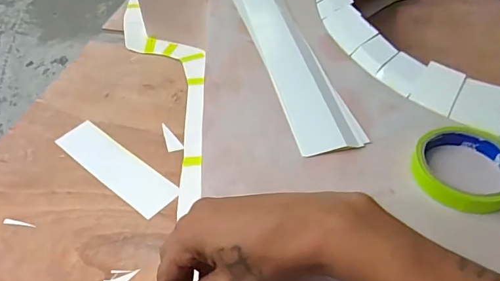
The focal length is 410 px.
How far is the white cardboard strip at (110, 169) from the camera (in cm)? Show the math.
Opposite edges: (71, 129), (167, 205)
Real size ≈ 17.4 cm
Size in pixels = √((167 - 71)² + (205 - 129)²) = 122 px
Distance = focal length × real size / size in pixels = 410 × 17.4 / 122 = 58.5 cm
